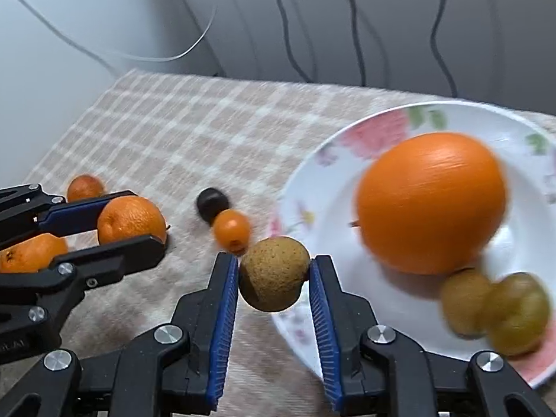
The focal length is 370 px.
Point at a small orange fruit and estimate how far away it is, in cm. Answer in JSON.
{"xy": [126, 217], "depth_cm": 16.6}
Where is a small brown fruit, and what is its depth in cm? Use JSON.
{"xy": [274, 268], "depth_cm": 11.4}
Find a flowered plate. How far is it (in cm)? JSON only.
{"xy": [550, 236], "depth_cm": 14.1}
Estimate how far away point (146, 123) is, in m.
0.386
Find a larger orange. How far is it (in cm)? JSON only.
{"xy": [432, 201], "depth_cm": 13.5}
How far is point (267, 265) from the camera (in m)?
0.115
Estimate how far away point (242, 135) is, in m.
0.311
